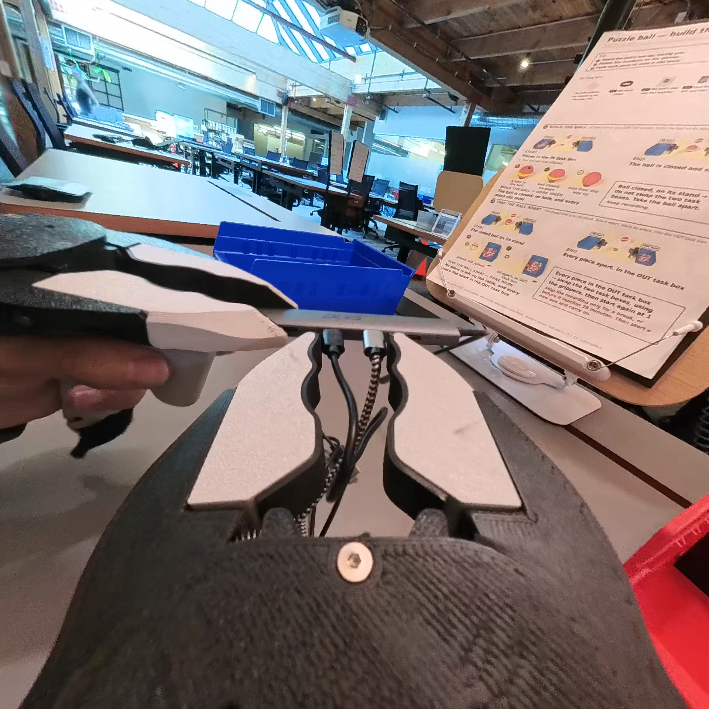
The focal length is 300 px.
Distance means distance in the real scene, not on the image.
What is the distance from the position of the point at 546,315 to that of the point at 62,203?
35.27 inches

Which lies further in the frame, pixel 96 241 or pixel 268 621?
pixel 96 241

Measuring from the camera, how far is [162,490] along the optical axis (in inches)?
2.54

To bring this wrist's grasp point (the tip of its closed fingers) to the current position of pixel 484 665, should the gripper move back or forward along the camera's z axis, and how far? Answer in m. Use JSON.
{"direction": "back", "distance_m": 0.105}

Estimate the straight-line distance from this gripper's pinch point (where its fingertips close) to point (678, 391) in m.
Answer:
0.342

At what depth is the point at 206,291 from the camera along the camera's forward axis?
158 mm

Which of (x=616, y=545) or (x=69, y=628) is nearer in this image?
(x=69, y=628)

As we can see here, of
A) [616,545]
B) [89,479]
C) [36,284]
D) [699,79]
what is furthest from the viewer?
[699,79]

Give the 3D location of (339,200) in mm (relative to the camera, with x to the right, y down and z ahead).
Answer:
(-179, -1803, 3478)

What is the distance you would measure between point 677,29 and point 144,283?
0.687m

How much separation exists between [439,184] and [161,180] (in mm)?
1599

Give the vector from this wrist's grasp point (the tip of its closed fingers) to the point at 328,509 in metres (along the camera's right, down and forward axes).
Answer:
(-0.019, 0.125, 0.080)

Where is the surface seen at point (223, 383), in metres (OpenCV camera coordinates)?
(-0.139, 0.031, 0.316)

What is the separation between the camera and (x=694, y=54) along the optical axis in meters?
0.362

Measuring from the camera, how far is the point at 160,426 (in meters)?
0.254

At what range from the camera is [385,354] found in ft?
0.436

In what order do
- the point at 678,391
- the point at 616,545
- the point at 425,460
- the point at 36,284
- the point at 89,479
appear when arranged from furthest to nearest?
the point at 678,391 > the point at 616,545 > the point at 89,479 > the point at 36,284 > the point at 425,460

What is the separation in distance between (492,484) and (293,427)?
50mm

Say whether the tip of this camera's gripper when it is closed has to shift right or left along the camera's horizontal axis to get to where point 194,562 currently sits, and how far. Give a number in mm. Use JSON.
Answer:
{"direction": "left", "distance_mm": 29}

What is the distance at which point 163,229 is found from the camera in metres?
0.664

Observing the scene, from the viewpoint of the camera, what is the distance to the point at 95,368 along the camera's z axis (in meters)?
0.125

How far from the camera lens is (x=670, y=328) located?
29.8 cm

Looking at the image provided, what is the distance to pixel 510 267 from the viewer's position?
1.314ft

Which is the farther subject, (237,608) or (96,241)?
(96,241)

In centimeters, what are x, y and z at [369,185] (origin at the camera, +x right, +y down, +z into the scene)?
(18.7, -216.7, 380.7)

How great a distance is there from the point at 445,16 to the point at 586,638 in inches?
261.33

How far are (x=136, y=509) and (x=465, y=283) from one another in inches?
17.27
